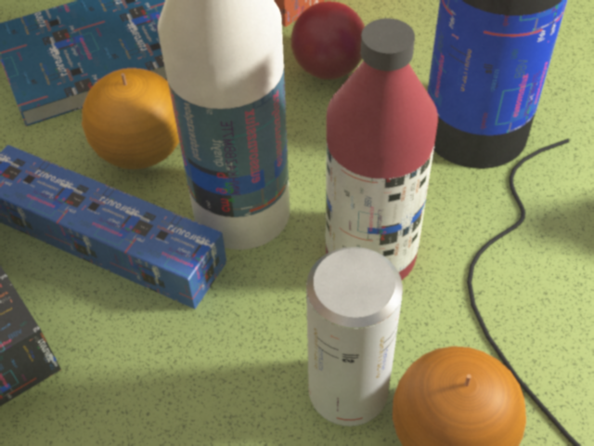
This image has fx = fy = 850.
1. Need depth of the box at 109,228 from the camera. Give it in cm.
61.1
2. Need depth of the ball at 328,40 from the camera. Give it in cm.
70.5
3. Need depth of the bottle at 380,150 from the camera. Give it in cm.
50.4
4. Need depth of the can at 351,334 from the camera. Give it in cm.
45.7
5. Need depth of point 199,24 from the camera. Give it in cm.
48.7
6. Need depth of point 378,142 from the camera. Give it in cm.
50.2
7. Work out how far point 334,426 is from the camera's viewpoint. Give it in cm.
55.6
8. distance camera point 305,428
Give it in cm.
55.6
